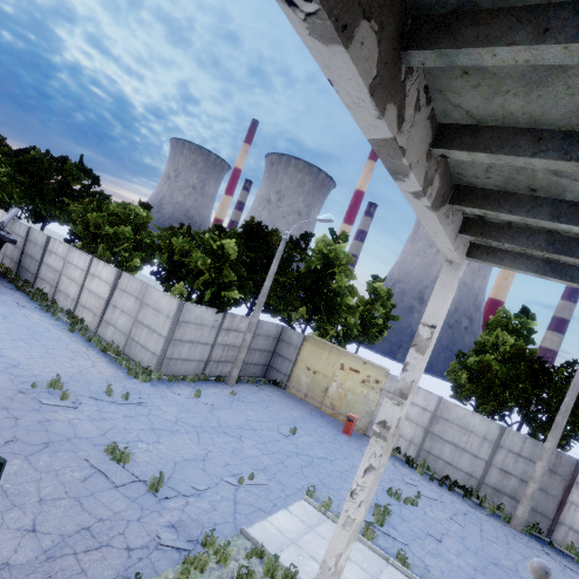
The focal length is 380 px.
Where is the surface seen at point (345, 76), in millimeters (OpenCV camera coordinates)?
(412, -1531, 2813)

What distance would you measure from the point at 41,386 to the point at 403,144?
13947 mm

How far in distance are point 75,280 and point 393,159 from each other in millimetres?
23476

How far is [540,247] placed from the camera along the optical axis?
5.24 metres

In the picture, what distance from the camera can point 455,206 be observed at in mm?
5092

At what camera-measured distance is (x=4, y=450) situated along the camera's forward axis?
355 inches

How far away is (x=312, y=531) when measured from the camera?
9982mm

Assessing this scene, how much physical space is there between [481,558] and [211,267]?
17.1 metres

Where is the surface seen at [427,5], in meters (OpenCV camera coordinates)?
(1.04, -2.11, 2.91)

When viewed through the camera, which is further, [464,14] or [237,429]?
[237,429]

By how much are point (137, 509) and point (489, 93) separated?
10109mm

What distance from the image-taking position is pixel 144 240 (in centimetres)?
2560

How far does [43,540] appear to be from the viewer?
6910 millimetres

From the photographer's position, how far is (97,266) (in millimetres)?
21950

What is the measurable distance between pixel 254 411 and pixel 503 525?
1177 centimetres

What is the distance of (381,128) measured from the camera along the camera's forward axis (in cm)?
331

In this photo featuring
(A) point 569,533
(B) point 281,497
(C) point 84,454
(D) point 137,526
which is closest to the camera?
(D) point 137,526

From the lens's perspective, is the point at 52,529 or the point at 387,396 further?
the point at 52,529

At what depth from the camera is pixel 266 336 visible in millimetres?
23532

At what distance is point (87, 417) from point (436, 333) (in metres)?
10.8

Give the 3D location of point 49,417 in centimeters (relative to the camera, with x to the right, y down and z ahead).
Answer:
(-702, 381, 1109)

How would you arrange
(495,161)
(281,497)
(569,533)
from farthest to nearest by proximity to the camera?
(569,533) > (281,497) > (495,161)

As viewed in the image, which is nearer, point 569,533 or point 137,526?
point 137,526
